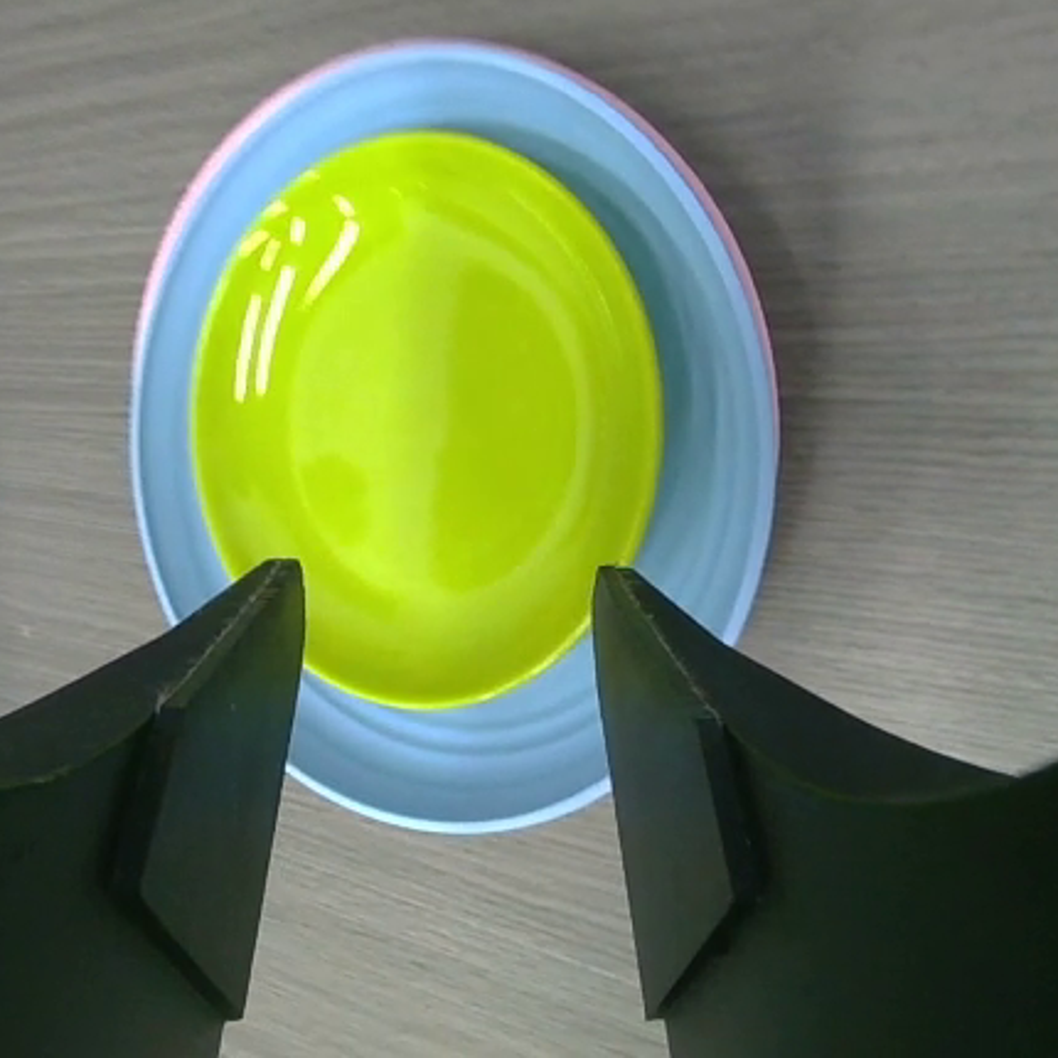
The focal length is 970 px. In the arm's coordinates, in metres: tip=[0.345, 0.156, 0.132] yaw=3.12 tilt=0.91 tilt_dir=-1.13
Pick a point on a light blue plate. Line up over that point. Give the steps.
Light blue plate: at (515, 761)
Going straight down, the gripper lands at: (639, 514)
Error right in the image ≈ -0.031 m
Error up in the image ≈ -0.067 m
Image right, in the arm's axes = (cos(yaw), sin(yaw)) = (cos(3.12), sin(3.12)) = (-1.000, 0.022)
Image up, in the arm's axes = (-sin(yaw), cos(yaw)) = (-0.022, -1.000)
Move = error right · image right + error up · image up = -0.031 · (-1.000, 0.022) + (-0.067) · (-0.022, -1.000) = (0.032, 0.066) m
Goal = tip + move = (0.345, 0.156) + (0.032, 0.066) = (0.377, 0.222) m
Distance to move = √(0.032² + 0.066²) = 0.073 m
Lined up to begin with (within 0.02 m)? 0.073 ≥ 0.02, so no
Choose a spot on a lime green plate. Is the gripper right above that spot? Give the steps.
Lime green plate: at (426, 392)
Going straight down, the gripper lands at: (639, 514)
Error right in the image ≈ -0.065 m
Error up in the image ≈ 0.028 m
Image right, in the arm's axes = (cos(yaw), sin(yaw)) = (cos(3.12), sin(3.12)) = (-1.000, 0.022)
Image up, in the arm's axes = (-sin(yaw), cos(yaw)) = (-0.022, -1.000)
Move = error right · image right + error up · image up = -0.065 · (-1.000, 0.022) + 0.028 · (-0.022, -1.000) = (0.064, -0.029) m
Goal = tip + move = (0.345, 0.156) + (0.064, -0.029) = (0.409, 0.127) m
Distance to move = √(0.064² + (-0.029)²) = 0.070 m
Lined up (within 0.02 m)? 0.070 ≥ 0.02, so no
